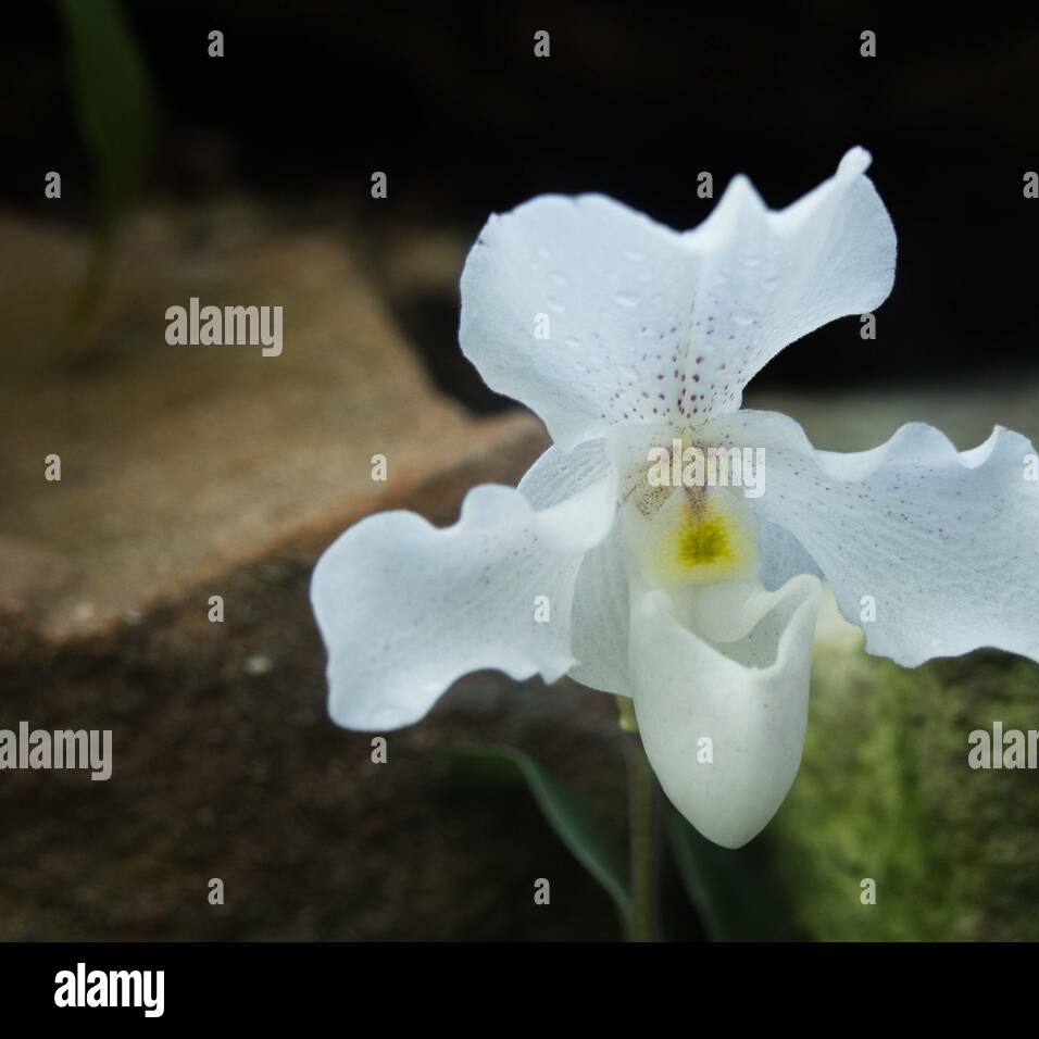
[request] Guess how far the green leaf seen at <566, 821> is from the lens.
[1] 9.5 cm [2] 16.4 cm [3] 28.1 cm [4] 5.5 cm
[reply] 3
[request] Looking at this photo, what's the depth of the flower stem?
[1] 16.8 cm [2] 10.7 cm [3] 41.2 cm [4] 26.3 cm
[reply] 4
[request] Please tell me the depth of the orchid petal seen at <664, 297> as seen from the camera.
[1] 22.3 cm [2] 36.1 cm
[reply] 1
